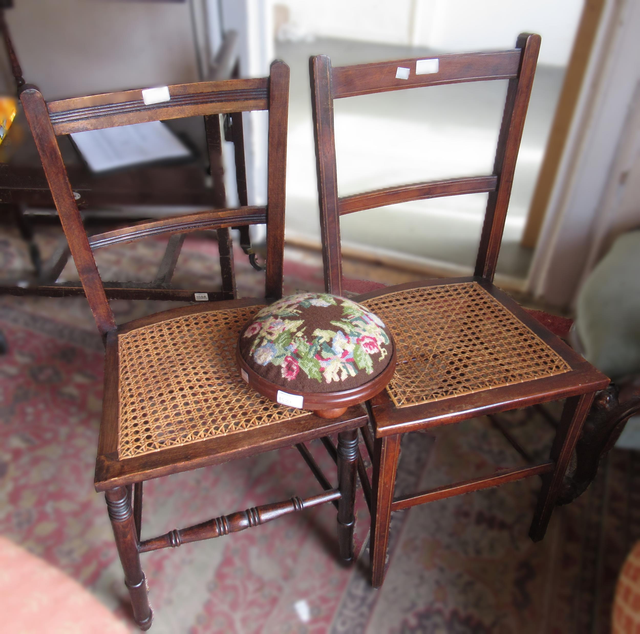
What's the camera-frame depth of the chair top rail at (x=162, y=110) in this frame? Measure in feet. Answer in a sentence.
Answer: The distance from the camera to the chair top rail at (x=162, y=110) is 4.5 ft.
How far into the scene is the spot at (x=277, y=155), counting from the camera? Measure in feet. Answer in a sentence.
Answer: From where the picture was taken, the spot at (x=277, y=155) is about 4.7 ft away.
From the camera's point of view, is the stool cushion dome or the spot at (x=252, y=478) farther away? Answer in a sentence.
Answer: When the spot at (x=252, y=478) and the stool cushion dome are compared by camera distance, the farther is the spot at (x=252, y=478).
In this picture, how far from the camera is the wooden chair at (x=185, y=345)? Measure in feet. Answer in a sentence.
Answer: Measured from the camera, the wooden chair at (x=185, y=345) is 4.9 ft away.
